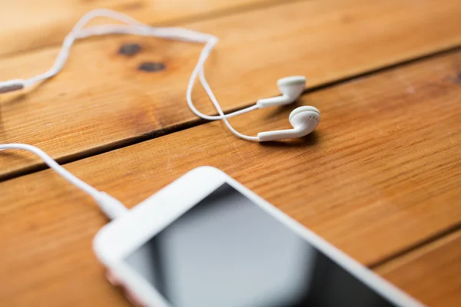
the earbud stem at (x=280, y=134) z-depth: 14.4 in.
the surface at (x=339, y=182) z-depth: 13.7 in.
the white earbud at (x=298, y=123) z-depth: 14.4 in.
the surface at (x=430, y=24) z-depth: 18.2 in.
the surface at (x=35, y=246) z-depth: 12.7 in.
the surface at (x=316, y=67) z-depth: 16.7 in.
